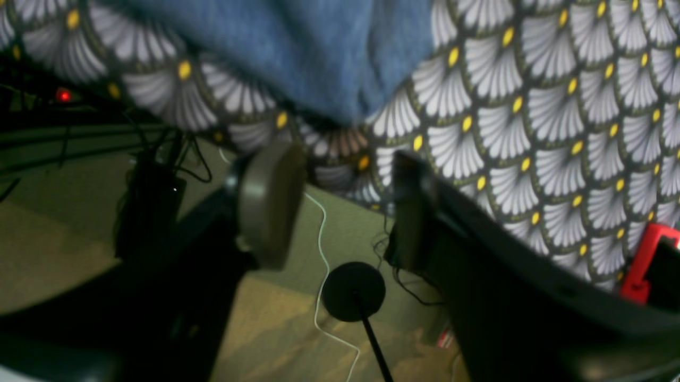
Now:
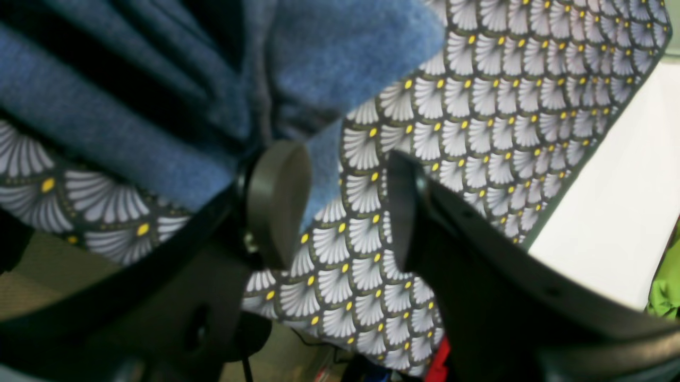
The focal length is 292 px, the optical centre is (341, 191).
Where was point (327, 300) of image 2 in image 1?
[447, 173]
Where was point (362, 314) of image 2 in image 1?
[504, 196]
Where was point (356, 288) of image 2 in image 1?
[490, 155]
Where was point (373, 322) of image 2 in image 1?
[523, 210]
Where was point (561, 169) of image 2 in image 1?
out of view
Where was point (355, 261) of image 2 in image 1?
[482, 108]
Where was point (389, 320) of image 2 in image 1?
[549, 208]
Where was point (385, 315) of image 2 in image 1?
[542, 200]
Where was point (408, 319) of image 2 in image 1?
[582, 206]
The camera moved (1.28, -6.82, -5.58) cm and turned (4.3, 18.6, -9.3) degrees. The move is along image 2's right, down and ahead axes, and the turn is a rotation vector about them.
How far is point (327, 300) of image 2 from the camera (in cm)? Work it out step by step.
Match in image 1: (447, 173)
Lens distortion: small
Corrected for the turn = (447, 173) rotated by (-4.3, -18.6, 9.3) degrees = (348, 204)
Disparity in y = 204 - 300 = -96 px
Pixels from centre = 204 - 191 = 13 px
Depth = (focal length * move down - pixels from centre * move ahead) / disparity = (292 * (-6.82) - 13 * (-5.58)) / (-96) = (-1991.44 - (-72.54)) / (-96) = -1918.9 / (-96) = 20.0 cm
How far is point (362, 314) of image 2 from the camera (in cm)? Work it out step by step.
Match in image 1: (504, 196)
Lens distortion: small
Corrected for the turn = (504, 196) rotated by (-4.3, -18.6, 9.3) degrees = (392, 233)
Disparity in y = 233 - 314 = -81 px
Pixels from centre = 233 - 191 = 42 px
Depth = (focal length * move down - pixels from centre * move ahead) / disparity = (292 * (-6.82) - 42 * (-5.58)) / (-81) = (-1991.44 - (-234.36)) / (-81) = -1757.08 / (-81) = 21.7 cm
